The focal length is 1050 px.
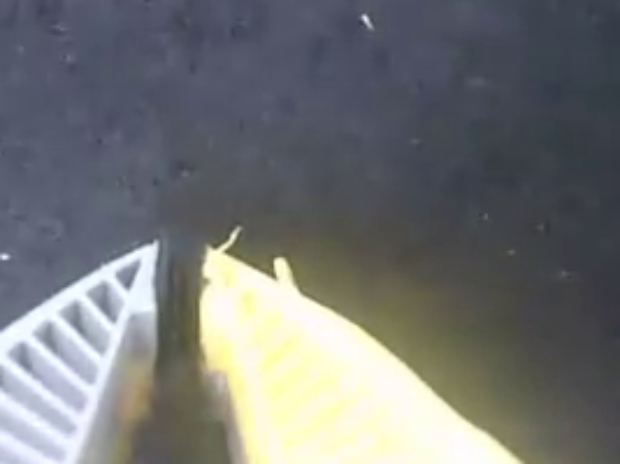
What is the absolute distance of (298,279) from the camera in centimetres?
14.2

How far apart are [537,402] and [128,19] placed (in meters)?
0.075

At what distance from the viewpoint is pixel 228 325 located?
115 millimetres

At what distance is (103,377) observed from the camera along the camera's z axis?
106mm

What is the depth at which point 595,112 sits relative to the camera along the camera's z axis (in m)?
0.146

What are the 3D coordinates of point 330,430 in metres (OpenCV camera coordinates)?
(0.002, 0.018, 0.099)

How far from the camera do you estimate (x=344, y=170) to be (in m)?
0.143

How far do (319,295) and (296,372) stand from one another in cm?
3.6

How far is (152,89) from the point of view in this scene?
0.141 metres

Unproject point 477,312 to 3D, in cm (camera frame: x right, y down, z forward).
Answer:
(2.2, 1.1, 14.4)

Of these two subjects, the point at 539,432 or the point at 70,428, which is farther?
the point at 539,432

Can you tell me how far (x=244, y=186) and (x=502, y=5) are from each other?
4.4 cm

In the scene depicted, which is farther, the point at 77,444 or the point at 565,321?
the point at 565,321

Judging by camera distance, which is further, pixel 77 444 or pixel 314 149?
pixel 314 149

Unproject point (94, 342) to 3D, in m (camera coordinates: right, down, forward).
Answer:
(-0.023, 0.012, 0.114)

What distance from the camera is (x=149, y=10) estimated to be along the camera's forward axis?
0.141m

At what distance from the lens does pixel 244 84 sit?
0.142m

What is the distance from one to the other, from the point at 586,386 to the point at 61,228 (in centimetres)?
7.3

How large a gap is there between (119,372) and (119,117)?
44 mm

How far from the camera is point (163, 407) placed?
0.133 meters

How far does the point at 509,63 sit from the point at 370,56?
0.063 ft
